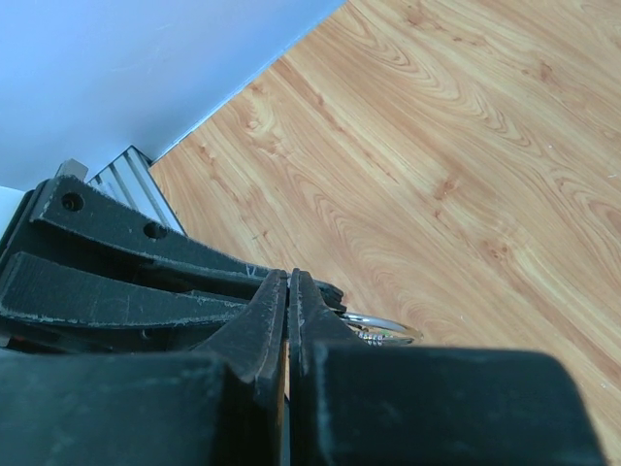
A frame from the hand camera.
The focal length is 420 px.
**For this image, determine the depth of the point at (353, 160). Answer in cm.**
52.8

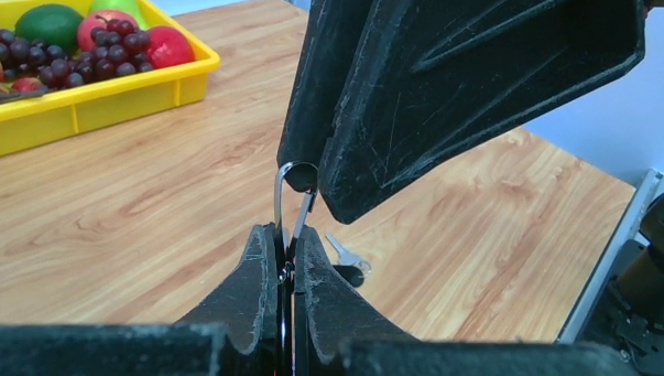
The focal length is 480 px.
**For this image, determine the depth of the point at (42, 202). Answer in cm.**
42.4

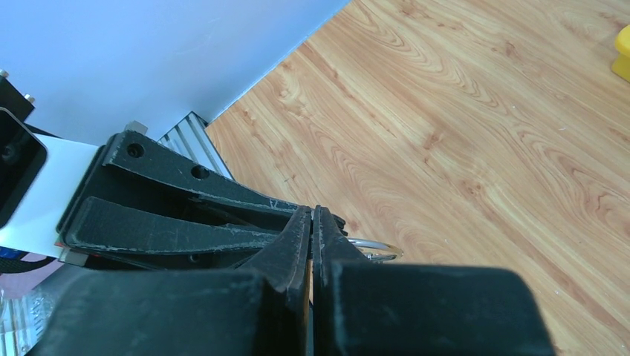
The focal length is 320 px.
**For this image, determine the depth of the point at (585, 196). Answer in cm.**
38.1

